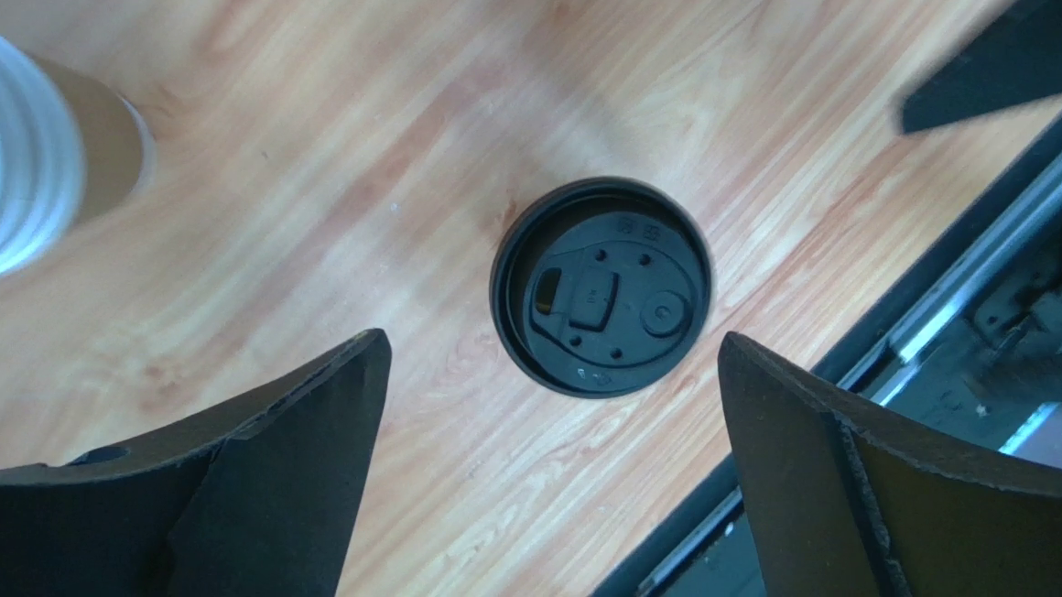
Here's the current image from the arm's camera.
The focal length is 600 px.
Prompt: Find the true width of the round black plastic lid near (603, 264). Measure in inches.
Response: roughly 3.4in

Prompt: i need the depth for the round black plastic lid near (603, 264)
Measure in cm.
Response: roughly 21.9cm

